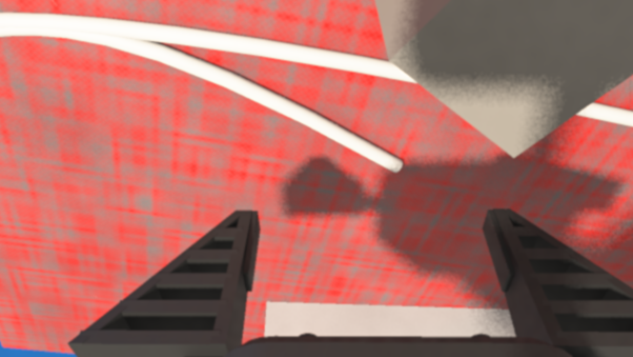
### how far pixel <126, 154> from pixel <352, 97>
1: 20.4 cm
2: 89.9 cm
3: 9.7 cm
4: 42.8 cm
3

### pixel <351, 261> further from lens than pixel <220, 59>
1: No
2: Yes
2

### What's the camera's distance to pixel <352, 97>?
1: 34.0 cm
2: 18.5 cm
2

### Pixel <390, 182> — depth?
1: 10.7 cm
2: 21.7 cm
2

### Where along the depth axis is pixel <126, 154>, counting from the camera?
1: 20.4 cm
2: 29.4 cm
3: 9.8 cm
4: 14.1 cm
1

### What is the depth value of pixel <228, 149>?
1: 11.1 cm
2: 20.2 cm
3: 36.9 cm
2

